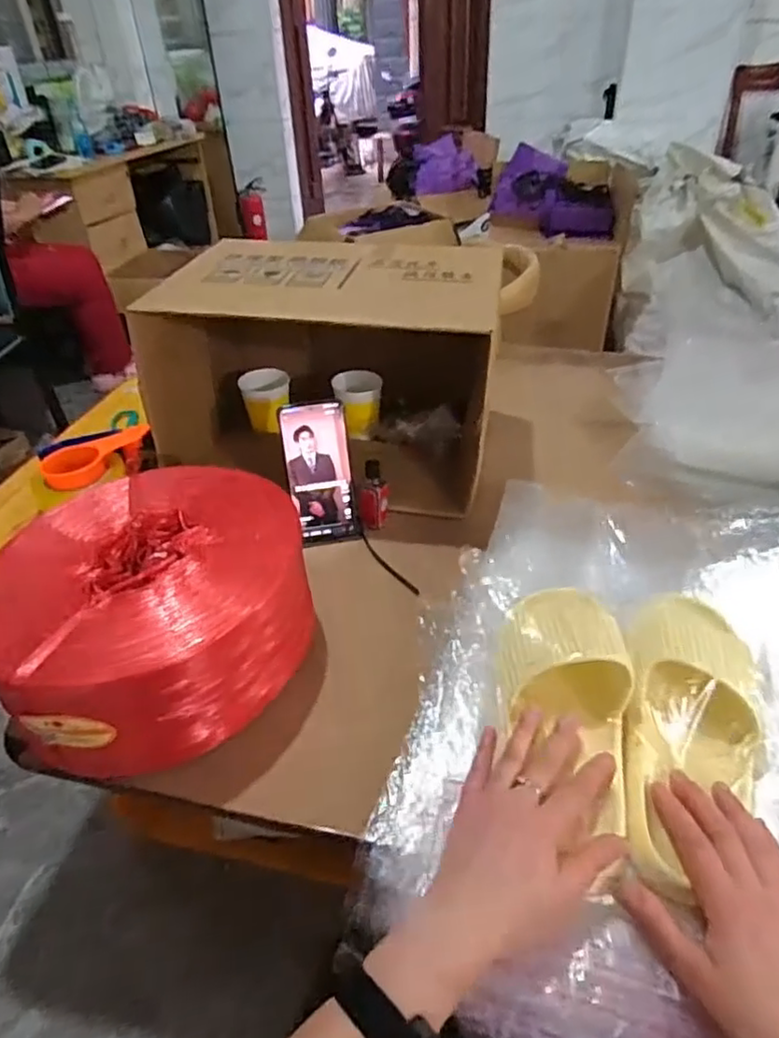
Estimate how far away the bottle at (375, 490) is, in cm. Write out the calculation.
Edge pixels: (375, 458), (372, 531)
Physical size across the line of sight ≈ 8.5 cm
Size in pixels = √((375 - 372)² + (531 - 458)²) = 73 px
Focal length ≈ 630 px
Distance from the camera = focal length × physical size / size in pixels = 630 × 8.5 / 73 = 73.4 cm
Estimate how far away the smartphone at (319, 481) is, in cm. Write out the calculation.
Edge pixels: (309, 404), (328, 540)
Physical size across the line of sight ≈ 15.6 cm
Size in pixels = √((328 - 309)² + (540 - 404)²) = 137 px
Distance from the camera = focal length × physical size / size in pixels = 630 × 15.6 / 137 = 71.7 cm
